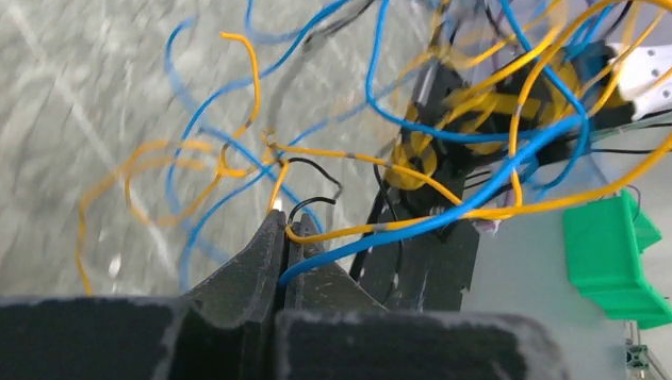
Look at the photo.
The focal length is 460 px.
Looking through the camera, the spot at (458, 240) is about 17 in away.
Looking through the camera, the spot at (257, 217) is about 11 in away.
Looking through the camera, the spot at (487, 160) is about 16 in away.
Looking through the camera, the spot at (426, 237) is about 15 in away.
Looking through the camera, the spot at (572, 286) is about 23 in away.
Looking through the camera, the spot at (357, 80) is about 15 in away.
